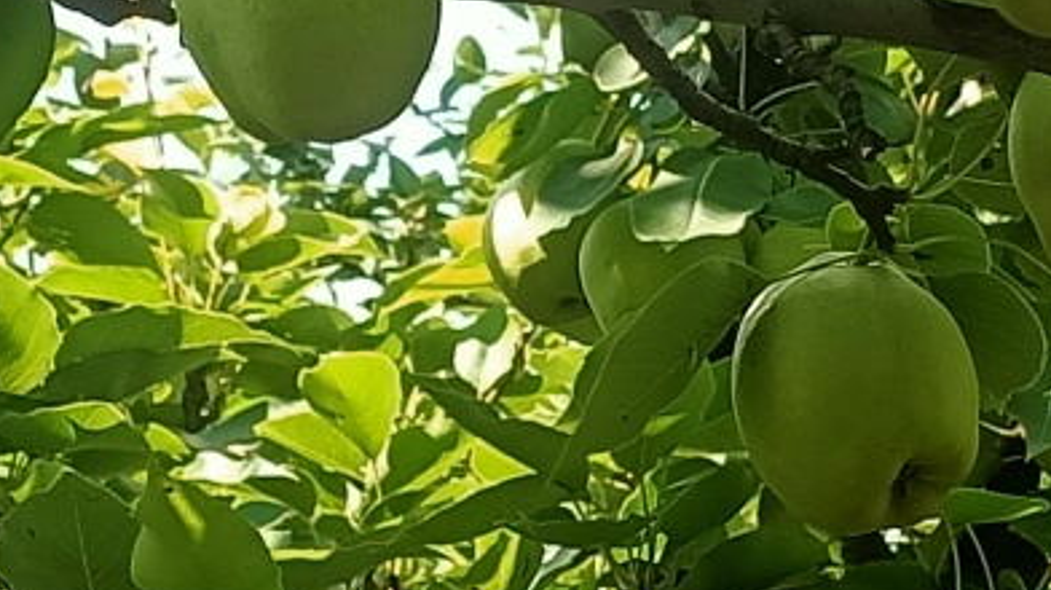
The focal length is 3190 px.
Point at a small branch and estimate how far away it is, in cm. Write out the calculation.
Position in the image: (757, 130)
Opposite edges: (601, 22), (891, 221)
Size in pixels = √((891 − 601)² + (221 − 22)²) = 352 px
True size ≈ 11.0 cm
Depth = focal length × true size / size in pixels = 3190 × 11.0 / 352 = 99.7 cm
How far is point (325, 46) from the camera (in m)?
0.89
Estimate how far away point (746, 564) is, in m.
1.08
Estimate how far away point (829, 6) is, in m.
0.92
